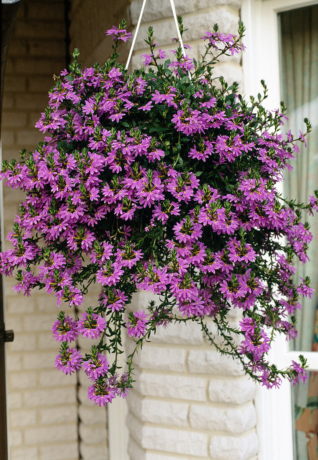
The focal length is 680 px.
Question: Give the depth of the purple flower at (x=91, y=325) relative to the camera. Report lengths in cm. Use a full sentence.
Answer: The distance between the lens and the purple flower at (x=91, y=325) is 108.0 cm.

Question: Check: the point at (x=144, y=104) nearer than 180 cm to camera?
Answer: yes

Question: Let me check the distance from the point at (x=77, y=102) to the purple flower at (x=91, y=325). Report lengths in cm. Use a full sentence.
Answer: The distance separating the point at (x=77, y=102) and the purple flower at (x=91, y=325) is roughly 38.6 cm.

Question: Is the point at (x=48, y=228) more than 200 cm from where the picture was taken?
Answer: no

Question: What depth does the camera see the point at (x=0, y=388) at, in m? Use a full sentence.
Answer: The point at (x=0, y=388) is at a depth of 1.292 m.

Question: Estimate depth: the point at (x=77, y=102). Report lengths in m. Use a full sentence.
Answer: Along the camera's viewing axis, the point at (x=77, y=102) is 1.180 m out.

